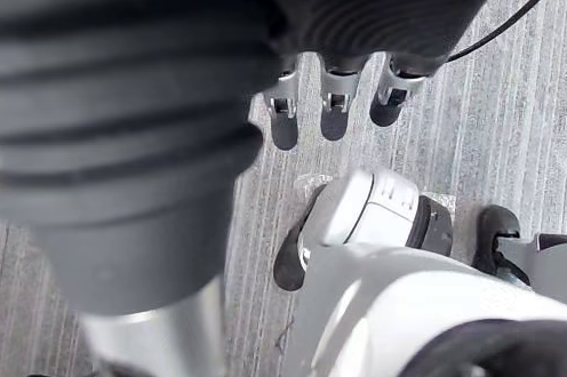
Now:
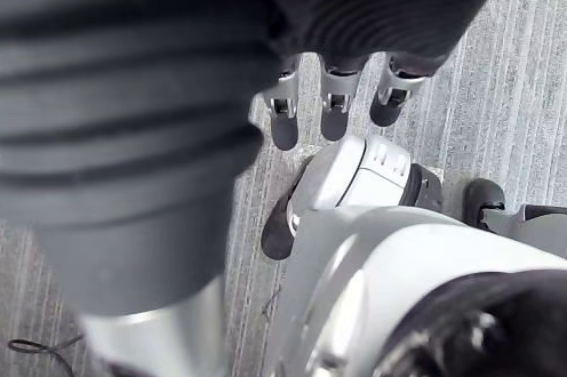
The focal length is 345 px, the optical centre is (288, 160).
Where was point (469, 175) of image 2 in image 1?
[482, 202]
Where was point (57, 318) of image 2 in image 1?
[73, 351]
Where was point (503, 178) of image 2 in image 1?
[517, 205]
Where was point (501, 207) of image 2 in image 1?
[516, 235]
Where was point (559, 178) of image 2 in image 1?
out of view
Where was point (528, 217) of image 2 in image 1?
[543, 247]
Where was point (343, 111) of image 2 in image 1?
on the gripper
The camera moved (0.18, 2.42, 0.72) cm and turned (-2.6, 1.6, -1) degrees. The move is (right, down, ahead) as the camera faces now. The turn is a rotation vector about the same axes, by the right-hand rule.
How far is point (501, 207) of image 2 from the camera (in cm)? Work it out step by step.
Match in image 1: (516, 235)
Lens distortion: small
Corrected for the turn = (516, 235) rotated by (2.6, -1.6, 1) degrees = (499, 221)
Parallax in y = 221 - 207 = 14 px
Pixels from centre = 221 - 160 = 61 px
Depth = (focal length * move down - pixels from centre * move ahead) / parallax = (345 * 2.42 - 61 * 0.72) / 14 = (834.9 - 43.92) / 14 = 790.98 / 14 = 56.5 cm
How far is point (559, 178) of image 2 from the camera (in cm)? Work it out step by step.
Match in image 1: out of view, so can't triangulate
Depth ≈ 61.3 cm
